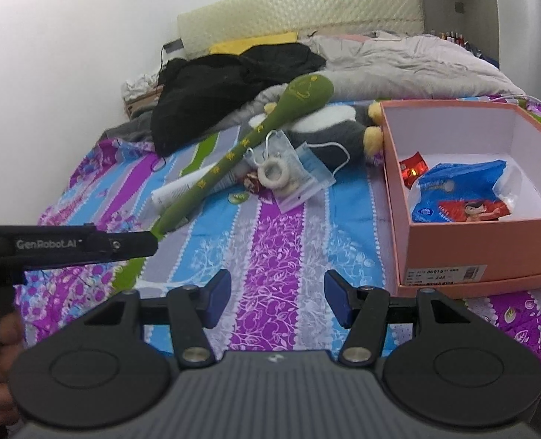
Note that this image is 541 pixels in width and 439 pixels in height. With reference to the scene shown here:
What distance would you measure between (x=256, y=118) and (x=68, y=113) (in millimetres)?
1474

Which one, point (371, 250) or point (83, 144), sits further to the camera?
point (83, 144)

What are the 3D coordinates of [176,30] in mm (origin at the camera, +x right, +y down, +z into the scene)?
(-762, -1484, 1707)

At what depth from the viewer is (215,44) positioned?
66.39 inches

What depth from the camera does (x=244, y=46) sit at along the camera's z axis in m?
1.602

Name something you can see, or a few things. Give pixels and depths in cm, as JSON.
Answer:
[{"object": "orange box", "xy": [469, 248], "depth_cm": 20.7}, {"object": "striped bedsheet", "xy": [273, 240], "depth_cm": 40.9}]

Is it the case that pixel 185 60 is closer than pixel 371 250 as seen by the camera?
No

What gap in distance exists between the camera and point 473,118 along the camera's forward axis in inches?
15.69

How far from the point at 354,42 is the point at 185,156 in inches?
37.27

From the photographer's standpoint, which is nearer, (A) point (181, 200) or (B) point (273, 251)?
(B) point (273, 251)

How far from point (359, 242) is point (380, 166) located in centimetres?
20.5

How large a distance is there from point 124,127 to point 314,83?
87.3 centimetres

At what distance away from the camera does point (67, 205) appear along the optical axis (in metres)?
0.691

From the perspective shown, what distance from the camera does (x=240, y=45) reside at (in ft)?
5.316

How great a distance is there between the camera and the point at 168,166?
0.667 metres

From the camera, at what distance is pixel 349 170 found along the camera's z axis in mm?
497

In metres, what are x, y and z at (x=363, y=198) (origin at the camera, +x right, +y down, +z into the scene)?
(0.153, -0.034, 0.432)

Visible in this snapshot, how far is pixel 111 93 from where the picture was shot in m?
1.559
